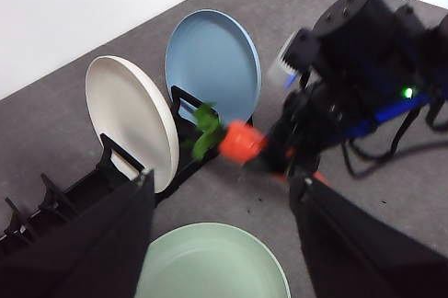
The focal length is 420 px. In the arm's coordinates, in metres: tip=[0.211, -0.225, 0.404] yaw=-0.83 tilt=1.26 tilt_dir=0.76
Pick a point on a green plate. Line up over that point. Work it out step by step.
Green plate: pixel (205, 269)
Where the gripper would land: below the image
Gap right in the image ≈ -0.058 m
Gap up in the image ≈ 0.187 m
Image right, in the arm's axes = (cos(yaw), sin(yaw)) = (cos(-0.83), sin(-0.83)) = (0.675, -0.738)
Image up, in the arm's axes = (-sin(yaw), cos(yaw)) = (0.738, 0.675)
Move = gap right × image right + gap up × image up = -0.058 × (0.675, -0.738) + 0.187 × (0.738, 0.675) = (0.099, 0.169) m
New position = tip + move = (0.211, -0.225) + (0.099, 0.169) = (0.310, -0.056) m
Length of the move = √(0.099² + 0.169²) = 0.196 m
Lined up before the move (within 0.02 m)? 0.196 ≥ 0.02, so no
